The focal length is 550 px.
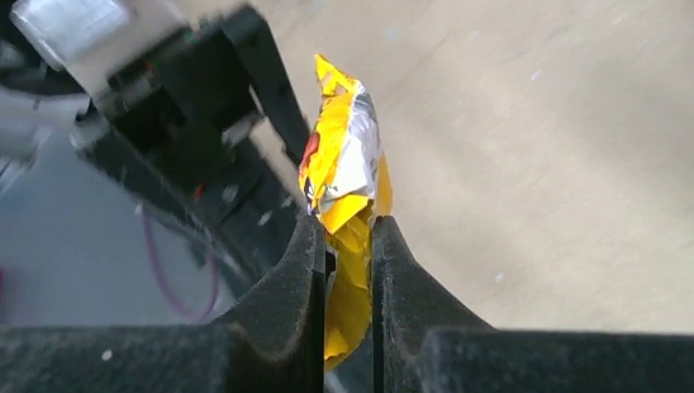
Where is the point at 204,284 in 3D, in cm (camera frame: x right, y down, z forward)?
(-15.0, 9.2, 58.5)

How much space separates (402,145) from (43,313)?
0.53 m

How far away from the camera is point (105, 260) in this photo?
2.206 ft

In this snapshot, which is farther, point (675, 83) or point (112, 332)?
point (675, 83)

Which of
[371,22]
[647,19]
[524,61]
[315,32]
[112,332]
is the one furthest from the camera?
[315,32]

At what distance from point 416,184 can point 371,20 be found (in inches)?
7.15

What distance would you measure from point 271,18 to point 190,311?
335 mm

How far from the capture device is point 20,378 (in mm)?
33

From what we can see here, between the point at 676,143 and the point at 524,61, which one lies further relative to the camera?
the point at 524,61

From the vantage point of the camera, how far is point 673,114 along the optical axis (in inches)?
15.20

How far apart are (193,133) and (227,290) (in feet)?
0.93

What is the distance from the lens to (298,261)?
0.11 meters

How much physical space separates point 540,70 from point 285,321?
1.378 feet

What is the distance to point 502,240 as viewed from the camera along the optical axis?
0.43 meters

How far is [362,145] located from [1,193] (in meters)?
0.87

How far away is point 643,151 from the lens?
39.1cm

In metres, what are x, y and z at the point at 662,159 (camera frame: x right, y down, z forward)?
(0.225, -0.026, 0.384)

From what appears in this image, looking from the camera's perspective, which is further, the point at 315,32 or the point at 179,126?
the point at 315,32

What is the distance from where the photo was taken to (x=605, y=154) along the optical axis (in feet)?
1.33

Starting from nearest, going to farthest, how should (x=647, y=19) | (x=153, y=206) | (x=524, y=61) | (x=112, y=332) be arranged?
1. (x=112, y=332)
2. (x=153, y=206)
3. (x=647, y=19)
4. (x=524, y=61)

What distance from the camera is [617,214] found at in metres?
0.39

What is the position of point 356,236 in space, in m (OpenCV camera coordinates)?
(0.002, 0.009, 0.126)

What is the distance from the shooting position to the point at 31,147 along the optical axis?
31.82 inches
